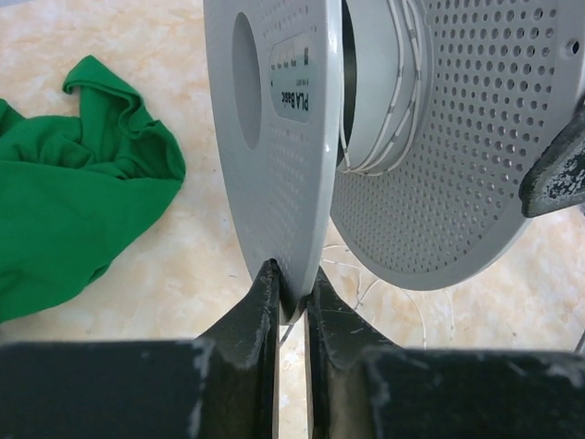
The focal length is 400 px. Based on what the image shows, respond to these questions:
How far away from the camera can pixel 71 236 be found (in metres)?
0.300

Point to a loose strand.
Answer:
(424, 329)

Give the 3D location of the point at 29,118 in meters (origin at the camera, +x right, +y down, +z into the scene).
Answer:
(-0.237, -0.091, 0.358)

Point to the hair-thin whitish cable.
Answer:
(401, 81)

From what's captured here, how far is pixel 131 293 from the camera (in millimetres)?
344

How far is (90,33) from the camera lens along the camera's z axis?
1.342 ft

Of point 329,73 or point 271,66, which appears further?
point 271,66

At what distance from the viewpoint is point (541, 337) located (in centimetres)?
51.2

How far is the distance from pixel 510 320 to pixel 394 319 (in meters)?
0.177

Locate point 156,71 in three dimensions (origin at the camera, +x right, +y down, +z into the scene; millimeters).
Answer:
(-144, -157, 424)

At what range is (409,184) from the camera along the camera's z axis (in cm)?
18.1

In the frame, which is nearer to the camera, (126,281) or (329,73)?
(329,73)

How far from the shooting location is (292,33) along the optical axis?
10.7 cm

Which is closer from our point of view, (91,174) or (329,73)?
(329,73)

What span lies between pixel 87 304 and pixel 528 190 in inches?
13.05

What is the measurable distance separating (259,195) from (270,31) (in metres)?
0.059

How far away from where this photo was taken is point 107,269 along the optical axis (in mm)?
342

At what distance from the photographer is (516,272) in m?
0.534

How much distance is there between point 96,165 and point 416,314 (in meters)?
0.360
